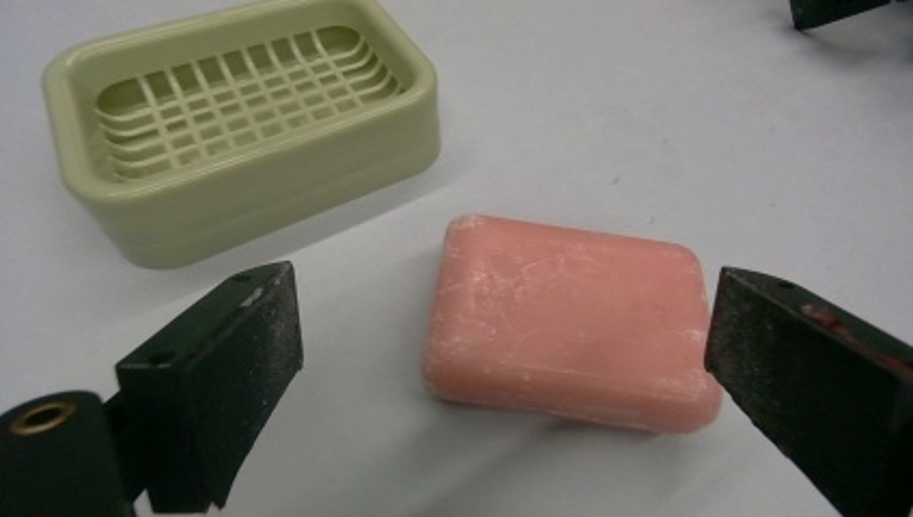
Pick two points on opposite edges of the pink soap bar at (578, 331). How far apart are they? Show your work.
True size ≈ 5.3 cm
Edge pixels: (566, 416), (594, 233)
Apparent size = √((594 - 566)² + (416 - 233)²) = 185 px
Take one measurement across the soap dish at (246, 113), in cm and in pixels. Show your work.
True size ≈ 11.7 cm
Edge pixels: (60, 171), (435, 82)
Apparent size = √((435 - 60)² + (171 - 82)²) = 385 px
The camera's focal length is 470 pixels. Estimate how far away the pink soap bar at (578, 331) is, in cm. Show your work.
Distance = focal length · true size / apparent size = 470 · 5.3 / 185 = 13.5 cm
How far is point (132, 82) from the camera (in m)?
0.177
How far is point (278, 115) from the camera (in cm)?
17.4
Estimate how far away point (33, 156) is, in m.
0.179
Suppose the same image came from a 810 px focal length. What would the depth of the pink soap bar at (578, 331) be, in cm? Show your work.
Distance = focal length · true size / apparent size = 810 · 5.3 / 185 = 23.2 cm
